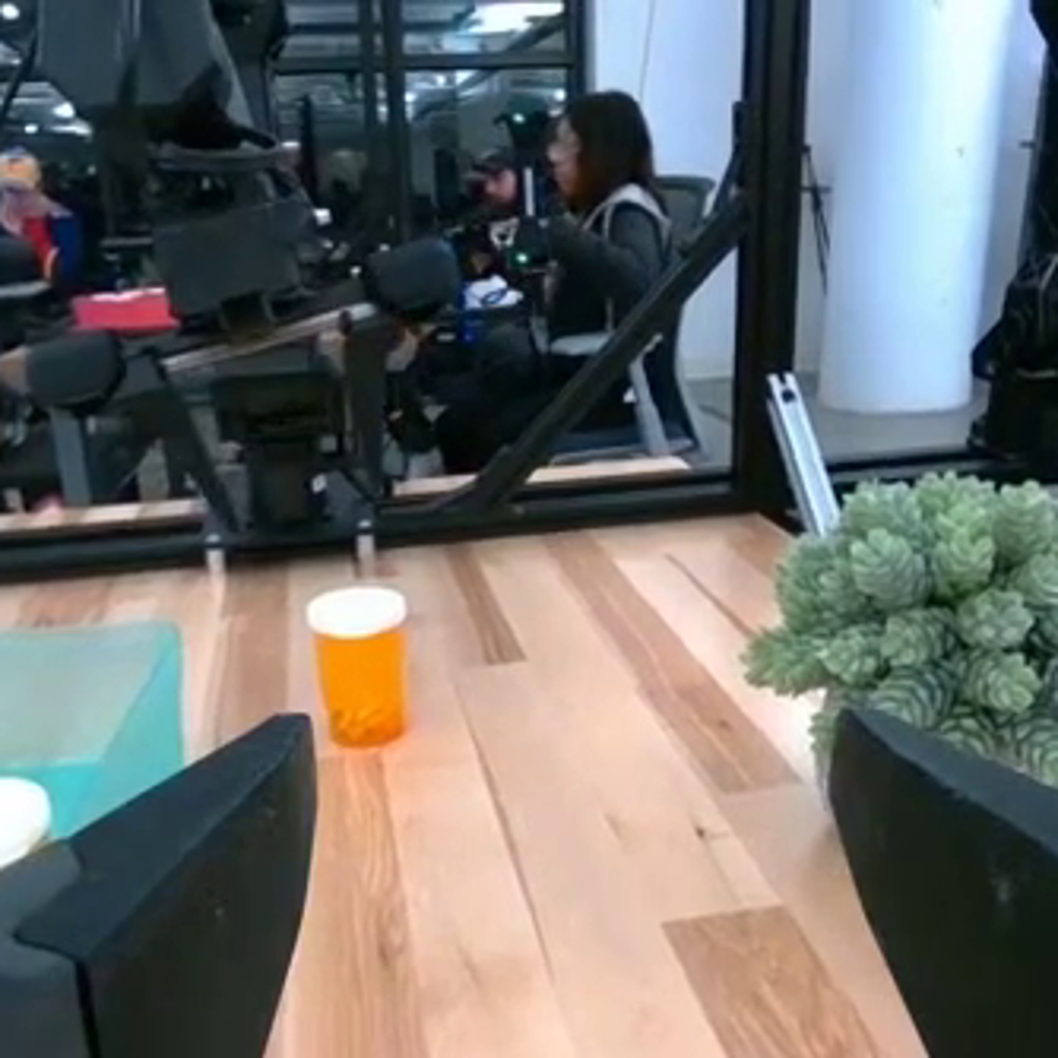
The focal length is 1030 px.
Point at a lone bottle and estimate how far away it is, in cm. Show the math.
Location: (362, 663)
Edges: (356, 584), (356, 745)
Size in the image = 745 - 584 = 161 px
Real size ~ 7.7 cm
Distance from the camera = focal length * real size / size in the image = 1030 * 7.7 / 161 = 49.3 cm
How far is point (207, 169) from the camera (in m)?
0.41
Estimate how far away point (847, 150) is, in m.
3.85
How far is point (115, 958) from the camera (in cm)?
6.3
